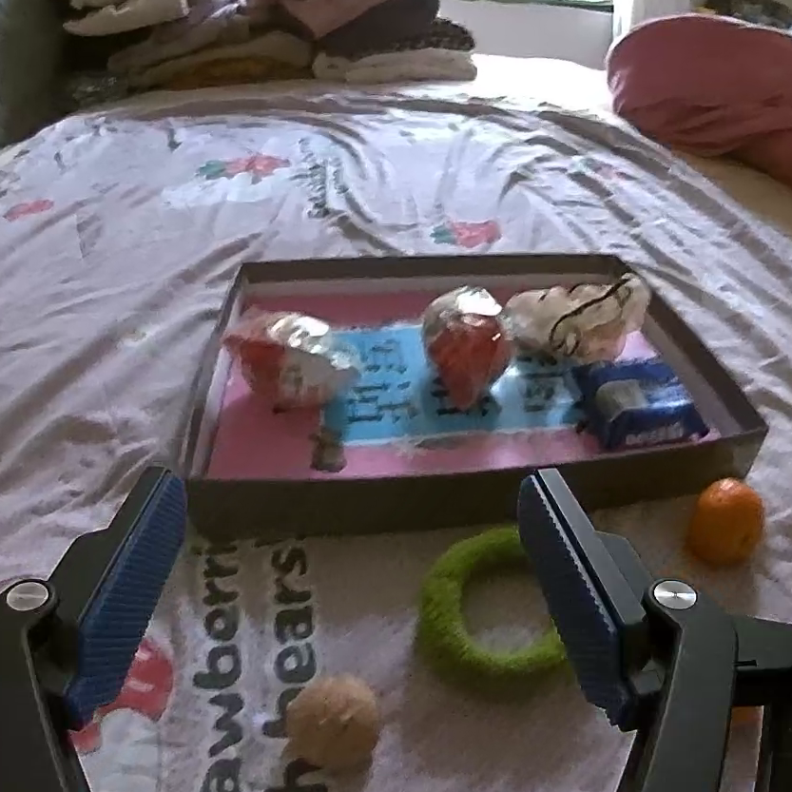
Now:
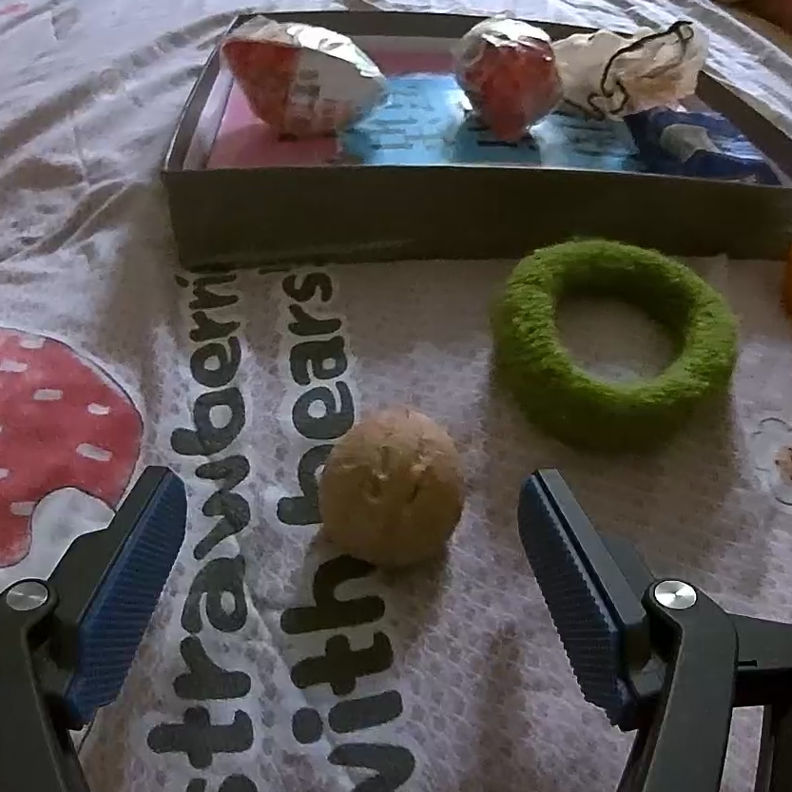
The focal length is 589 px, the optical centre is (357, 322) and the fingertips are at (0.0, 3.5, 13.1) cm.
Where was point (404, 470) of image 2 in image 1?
[336, 718]
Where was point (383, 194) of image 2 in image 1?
[346, 496]
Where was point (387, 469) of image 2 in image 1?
[325, 717]
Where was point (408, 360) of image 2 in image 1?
[357, 627]
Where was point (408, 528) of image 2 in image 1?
[340, 748]
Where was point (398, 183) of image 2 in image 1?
[357, 490]
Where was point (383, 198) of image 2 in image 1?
[346, 498]
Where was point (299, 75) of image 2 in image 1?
[286, 369]
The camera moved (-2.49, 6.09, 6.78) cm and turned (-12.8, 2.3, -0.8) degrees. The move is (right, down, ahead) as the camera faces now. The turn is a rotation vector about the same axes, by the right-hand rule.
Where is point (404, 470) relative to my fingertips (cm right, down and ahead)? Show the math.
Same point in image 1: (336, 718)
Lens distortion: large, but it mostly cancels out here
Without the rotation = (336, 718) rotated by (12.8, -2.3, 0.8) degrees = (312, 550)
Disparity in x = 312 − 404 = -92 px
Pixels from centre = 312 − 357 = -45 px
Depth = (focal length × move right − pixels from centre × move ahead) / disparity = (589 × (-2.49) − (-45) × 6.78) / (-92) = (-1466.61 − (-305.1)) / (-92) = -1161.51 / (-92) = 12.6 cm
Right of the camera = (x − centre x) × depth / focal length = (404 − 357) × 12.6 / 589 = 1.0 cm
Down from the camera = (y − centre y) × depth / focal length = (470 − 322) × 12.6 / 589 = 3.2 cm
From the fingertips = (right, down, depth) − fingertips = (1.0, 3.2, 12.6) − (0.0, 3.5, 13.1) = (1.0, -0.3, -0.5) cm
Would the fingertips close on that exact spot? yes
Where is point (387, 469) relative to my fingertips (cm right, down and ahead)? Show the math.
Same point in image 1: (325, 717)
Lens distortion: too large to triangulate
Depth ≈ 11.8 cm
Right of the camera = (x − centre x) × depth / focal length = (387 − 357) × 11.8 / 589 = 0.6 cm
Down from the camera = (y − centre y) × depth / focal length = (469 − 322) × 11.8 / 589 = 2.9 cm
From the fingertips = (right, down, depth) − fingertips = (0.6, 2.9, 11.8) − (0.0, 3.5, 13.1) = (0.6, -0.6, -1.3) cm
Would the fingertips close on that exact spot? yes
